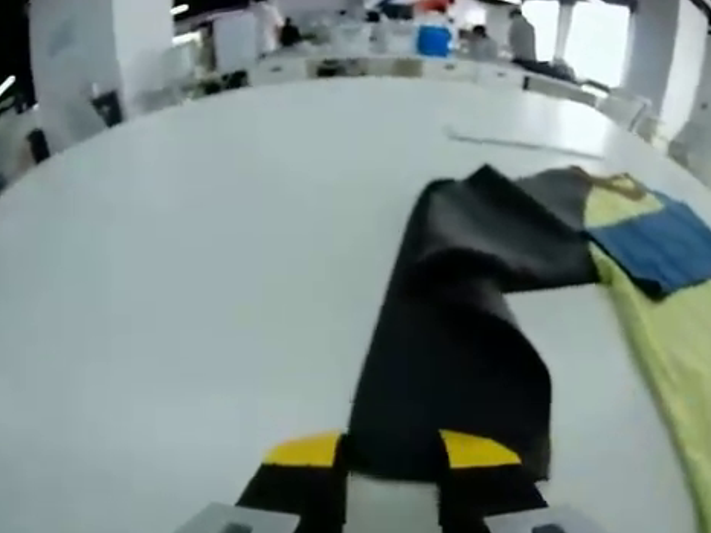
Of the pair point (365,370) and the white table at (147,290), the one farther out is the white table at (147,290).
Measured point to point, point (272,122) and the white table at (147,290) are 36.7 cm apart.
Point (272,122) lies at roughly 46.5 cm from the camera.
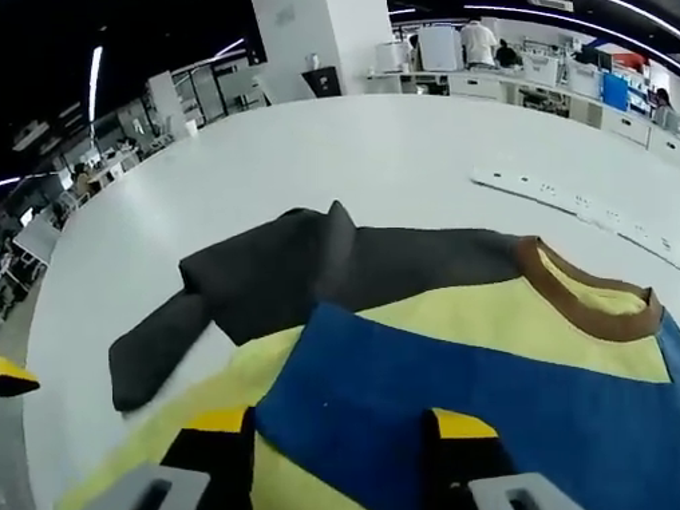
Of the pair point (321,208) and the broad white table at (336,163), the one farther out is the broad white table at (336,163).
Measured point to point, the broad white table at (336,163) and point (542,333) are 33.0 cm apart.
Point (269,110) lies at roughly 110.1 cm from the camera.
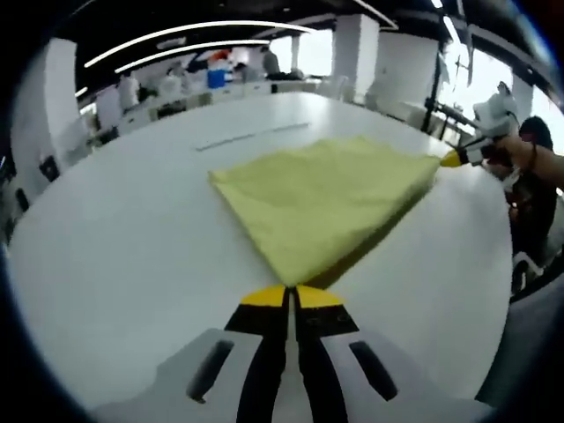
Of the pair the garment at (326,198) and point (228,67), the one farther out is point (228,67).
Measured point to point, point (349,75) and the garment at (326,198) are 442.1 cm apart.
Point (397,106) lies at roughly 347.3 cm from the camera.
